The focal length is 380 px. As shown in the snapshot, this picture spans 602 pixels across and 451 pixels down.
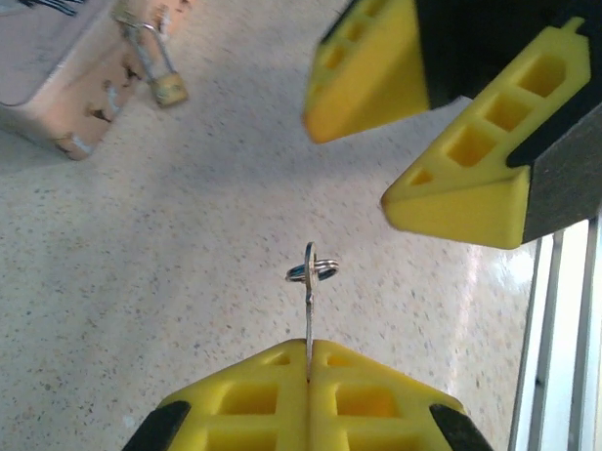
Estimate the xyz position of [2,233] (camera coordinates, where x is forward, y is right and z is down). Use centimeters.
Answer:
(33.3, -26.3, 0.7)

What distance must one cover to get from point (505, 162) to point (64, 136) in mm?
347

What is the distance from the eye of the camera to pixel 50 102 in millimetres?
291

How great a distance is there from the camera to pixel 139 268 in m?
0.326

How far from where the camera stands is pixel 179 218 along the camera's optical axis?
0.341 meters

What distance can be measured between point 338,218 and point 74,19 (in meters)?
0.271

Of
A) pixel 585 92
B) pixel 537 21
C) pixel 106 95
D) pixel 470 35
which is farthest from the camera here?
pixel 106 95

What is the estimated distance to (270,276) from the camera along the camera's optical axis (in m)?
0.326

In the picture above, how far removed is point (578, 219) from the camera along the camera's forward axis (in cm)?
11.3

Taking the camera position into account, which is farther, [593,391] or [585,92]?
[593,391]

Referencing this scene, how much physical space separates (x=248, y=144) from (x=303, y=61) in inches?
4.41

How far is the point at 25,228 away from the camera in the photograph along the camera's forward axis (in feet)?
1.099

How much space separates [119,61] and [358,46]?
0.958ft

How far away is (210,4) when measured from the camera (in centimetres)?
41.7

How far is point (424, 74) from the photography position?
0.516ft

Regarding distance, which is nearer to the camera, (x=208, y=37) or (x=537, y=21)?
(x=537, y=21)

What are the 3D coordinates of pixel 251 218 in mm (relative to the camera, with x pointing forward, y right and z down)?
(342, -44, -7)

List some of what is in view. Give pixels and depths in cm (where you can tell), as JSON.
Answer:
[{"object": "key", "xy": [309, 307]}, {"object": "table", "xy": [186, 262], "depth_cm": 32.9}]
